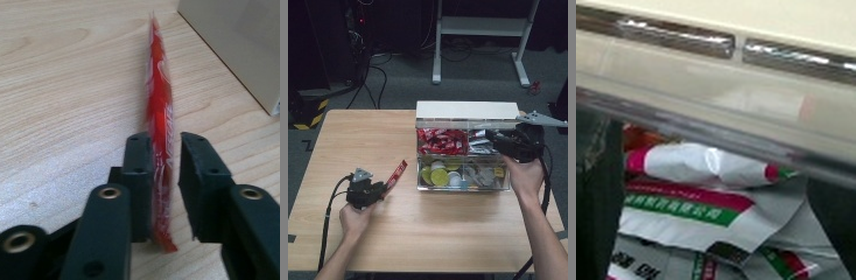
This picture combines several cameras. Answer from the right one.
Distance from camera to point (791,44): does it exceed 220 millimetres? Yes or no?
No.

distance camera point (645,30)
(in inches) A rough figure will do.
Roughly 6 inches.

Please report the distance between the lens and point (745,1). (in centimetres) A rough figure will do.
Roughly 14 centimetres.

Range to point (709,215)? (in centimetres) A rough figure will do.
Roughly 14 centimetres.

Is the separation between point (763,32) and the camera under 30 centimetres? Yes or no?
Yes.

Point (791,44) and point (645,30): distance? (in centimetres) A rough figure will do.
Roughly 5 centimetres.

